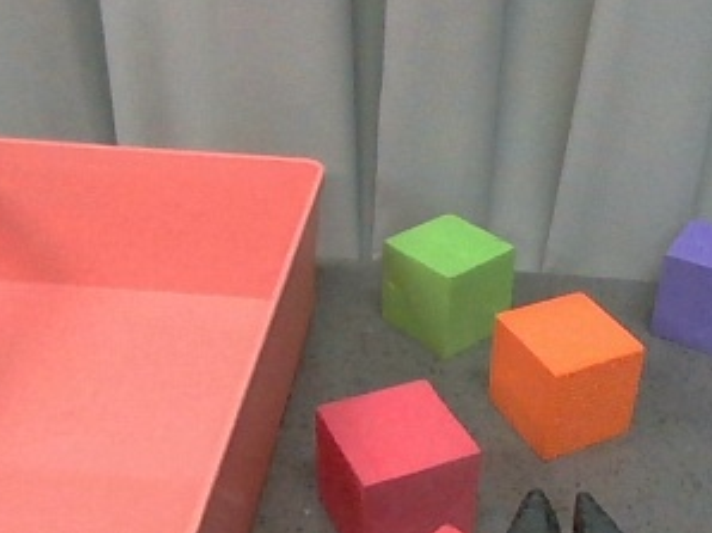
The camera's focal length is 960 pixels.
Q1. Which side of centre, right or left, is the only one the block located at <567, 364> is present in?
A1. Right

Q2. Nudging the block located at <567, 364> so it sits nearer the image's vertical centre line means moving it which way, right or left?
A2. Left

